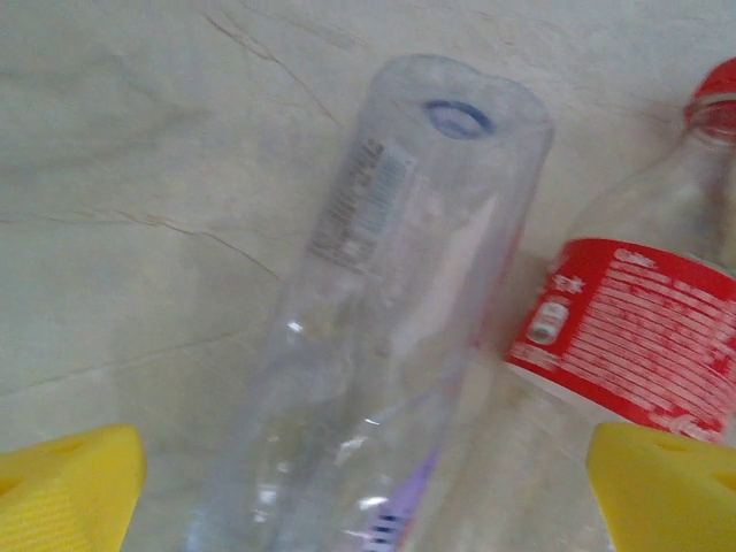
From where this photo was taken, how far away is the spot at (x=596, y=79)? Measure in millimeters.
174 mm
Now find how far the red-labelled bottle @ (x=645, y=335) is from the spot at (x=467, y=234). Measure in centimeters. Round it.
7 cm
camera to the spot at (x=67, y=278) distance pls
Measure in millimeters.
131 mm
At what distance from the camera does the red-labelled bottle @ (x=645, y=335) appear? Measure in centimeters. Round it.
12 cm
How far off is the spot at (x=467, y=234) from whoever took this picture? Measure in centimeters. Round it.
16 cm
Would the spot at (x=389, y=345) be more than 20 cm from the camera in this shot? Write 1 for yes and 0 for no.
0
